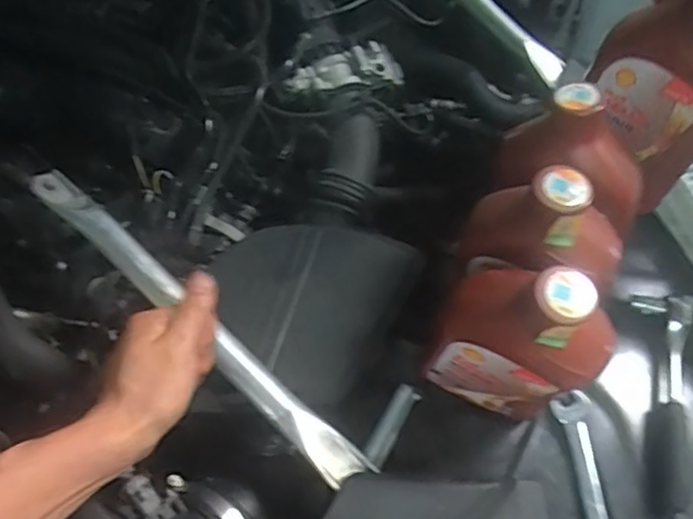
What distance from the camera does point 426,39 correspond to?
0.922 meters

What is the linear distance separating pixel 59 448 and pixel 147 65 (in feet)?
1.635

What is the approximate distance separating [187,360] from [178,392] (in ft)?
0.077

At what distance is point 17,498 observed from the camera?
0.402 meters

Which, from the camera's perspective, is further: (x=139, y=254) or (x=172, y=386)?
(x=139, y=254)

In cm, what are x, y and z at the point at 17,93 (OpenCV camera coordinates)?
(-37.2, -18.8, 72.8)

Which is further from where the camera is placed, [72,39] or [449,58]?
[449,58]

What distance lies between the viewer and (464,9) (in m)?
0.885

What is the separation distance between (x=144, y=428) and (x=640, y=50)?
0.458 m

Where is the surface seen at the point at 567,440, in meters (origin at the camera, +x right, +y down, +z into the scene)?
(0.194, 0.159, 0.564)

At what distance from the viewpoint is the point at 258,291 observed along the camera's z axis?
25.29 inches

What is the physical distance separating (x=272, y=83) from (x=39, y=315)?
36.5cm

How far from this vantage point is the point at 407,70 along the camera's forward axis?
3.180ft

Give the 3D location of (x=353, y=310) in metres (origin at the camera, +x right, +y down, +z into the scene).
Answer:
(0.007, 0.051, 0.636)

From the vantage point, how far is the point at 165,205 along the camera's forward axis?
659 mm

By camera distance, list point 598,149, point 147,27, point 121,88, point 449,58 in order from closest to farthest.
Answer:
point 598,149 < point 121,88 < point 147,27 < point 449,58

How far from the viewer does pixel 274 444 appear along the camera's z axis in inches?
24.07

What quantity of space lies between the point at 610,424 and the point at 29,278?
60.2cm

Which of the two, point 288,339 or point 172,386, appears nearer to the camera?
point 172,386

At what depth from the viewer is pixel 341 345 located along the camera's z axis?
619 mm

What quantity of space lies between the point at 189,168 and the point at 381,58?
0.910ft

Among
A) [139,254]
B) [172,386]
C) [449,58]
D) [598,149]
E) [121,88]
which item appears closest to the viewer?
[172,386]

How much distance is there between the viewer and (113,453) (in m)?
0.439
